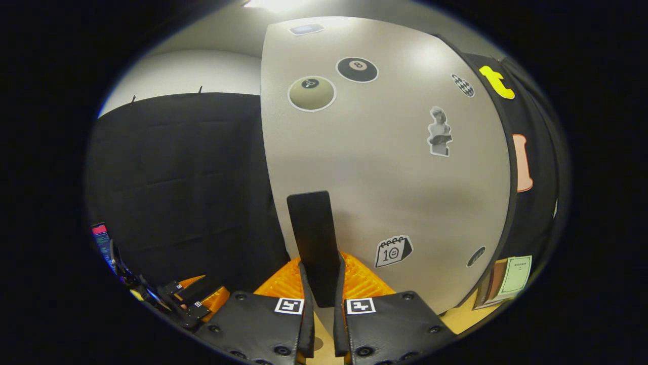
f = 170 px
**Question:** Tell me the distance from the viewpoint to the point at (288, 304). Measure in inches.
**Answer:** 2.4 in

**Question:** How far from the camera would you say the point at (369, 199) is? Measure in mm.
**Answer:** 158 mm

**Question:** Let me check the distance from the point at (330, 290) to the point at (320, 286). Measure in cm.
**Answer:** 1.1 cm

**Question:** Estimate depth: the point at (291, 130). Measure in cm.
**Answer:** 15.2 cm

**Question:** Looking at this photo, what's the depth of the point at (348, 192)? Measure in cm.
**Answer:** 15.7 cm

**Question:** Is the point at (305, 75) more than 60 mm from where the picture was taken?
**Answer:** yep

